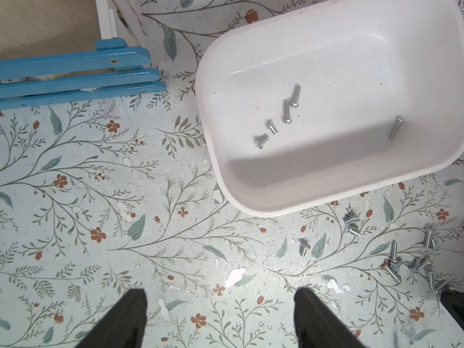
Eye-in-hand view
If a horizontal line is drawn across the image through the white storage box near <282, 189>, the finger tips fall below it.
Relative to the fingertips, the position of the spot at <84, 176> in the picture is higher.
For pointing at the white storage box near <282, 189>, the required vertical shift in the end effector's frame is down.
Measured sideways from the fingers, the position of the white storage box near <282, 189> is 6.9 cm right.
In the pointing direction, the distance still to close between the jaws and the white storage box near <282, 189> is 16.9 cm.
